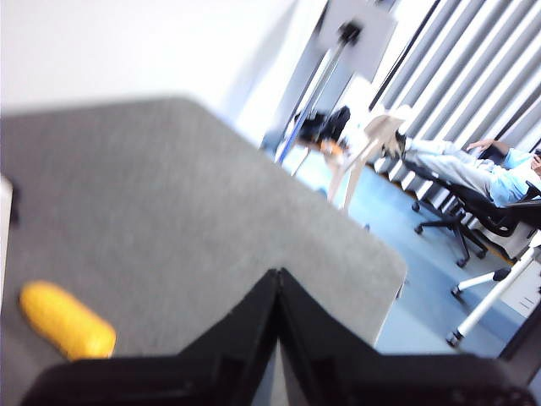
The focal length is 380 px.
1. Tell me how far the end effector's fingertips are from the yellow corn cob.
About 39.7 centimeters
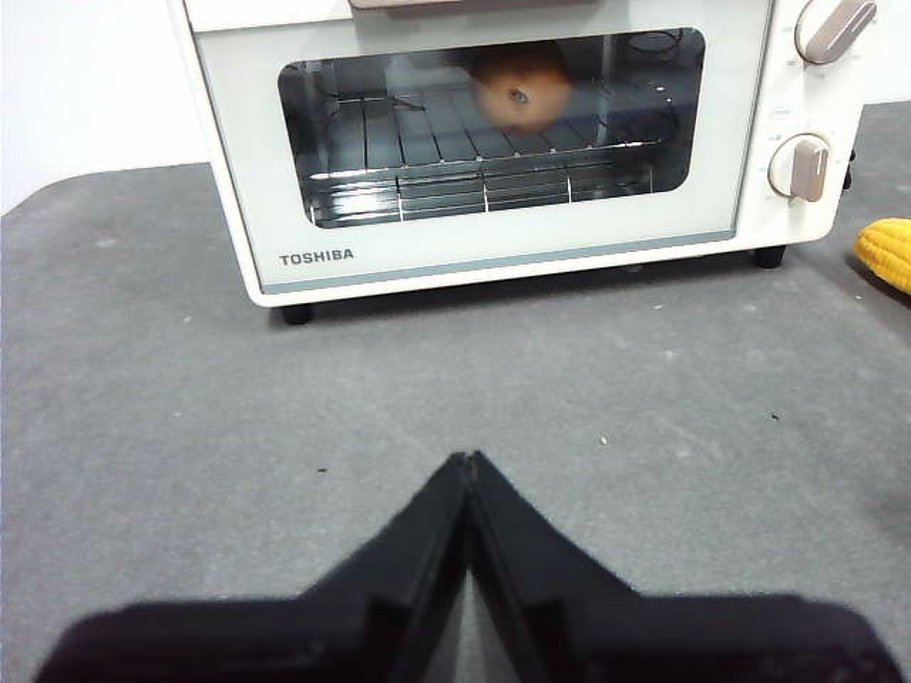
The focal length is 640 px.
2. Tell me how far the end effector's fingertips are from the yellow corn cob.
About 39.2 centimeters
